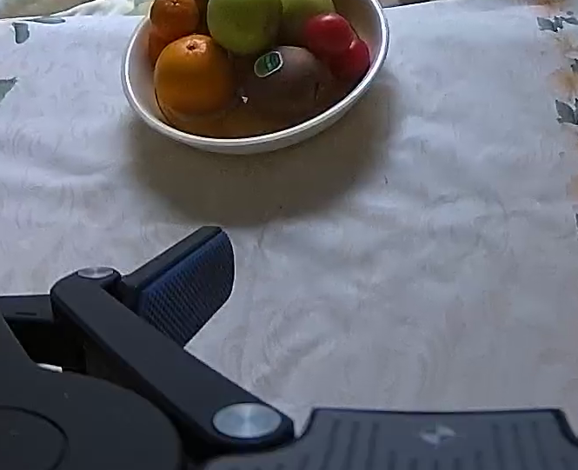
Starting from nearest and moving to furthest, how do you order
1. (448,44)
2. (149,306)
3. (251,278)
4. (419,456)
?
(419,456) → (149,306) → (251,278) → (448,44)

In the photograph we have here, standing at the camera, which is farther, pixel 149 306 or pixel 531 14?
pixel 531 14

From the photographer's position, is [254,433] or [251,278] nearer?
[254,433]

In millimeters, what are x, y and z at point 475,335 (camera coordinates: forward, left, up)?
(342, -98, -57)

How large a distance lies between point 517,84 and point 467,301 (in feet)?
0.577

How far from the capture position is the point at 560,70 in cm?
43.2

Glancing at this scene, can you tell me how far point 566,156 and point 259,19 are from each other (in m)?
0.221

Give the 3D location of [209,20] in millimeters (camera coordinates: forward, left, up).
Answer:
(417, 57, 140)

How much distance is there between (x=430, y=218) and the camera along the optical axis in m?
0.387

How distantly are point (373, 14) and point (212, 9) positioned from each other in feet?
0.400

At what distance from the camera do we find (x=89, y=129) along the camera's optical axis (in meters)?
0.472

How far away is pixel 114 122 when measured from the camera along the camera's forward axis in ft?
1.547

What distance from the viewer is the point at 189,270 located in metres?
0.118

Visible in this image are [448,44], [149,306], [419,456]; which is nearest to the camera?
[419,456]

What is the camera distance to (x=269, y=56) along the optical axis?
41.6 cm

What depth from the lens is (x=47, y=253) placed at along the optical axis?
0.417 m

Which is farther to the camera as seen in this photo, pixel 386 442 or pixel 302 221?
pixel 302 221

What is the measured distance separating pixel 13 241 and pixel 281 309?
0.198 meters

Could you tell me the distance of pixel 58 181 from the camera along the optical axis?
0.448 meters

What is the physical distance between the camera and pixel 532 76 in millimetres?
433

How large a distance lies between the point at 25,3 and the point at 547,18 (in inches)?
28.81

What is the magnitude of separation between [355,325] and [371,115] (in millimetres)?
156

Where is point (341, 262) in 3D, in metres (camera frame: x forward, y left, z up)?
(0.381, -0.030, -0.016)
